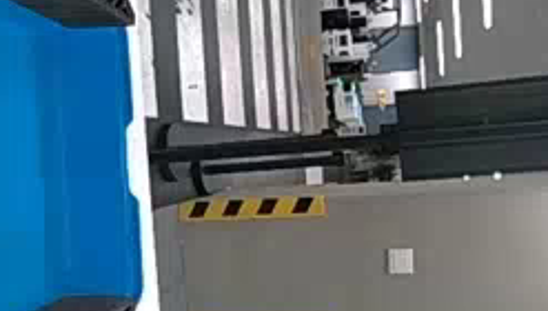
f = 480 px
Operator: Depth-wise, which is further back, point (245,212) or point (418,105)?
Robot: point (245,212)
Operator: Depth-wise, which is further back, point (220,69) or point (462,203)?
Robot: point (220,69)
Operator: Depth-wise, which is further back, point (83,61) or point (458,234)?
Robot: point (458,234)
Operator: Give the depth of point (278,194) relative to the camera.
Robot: 266 centimetres
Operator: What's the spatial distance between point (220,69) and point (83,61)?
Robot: 301 centimetres
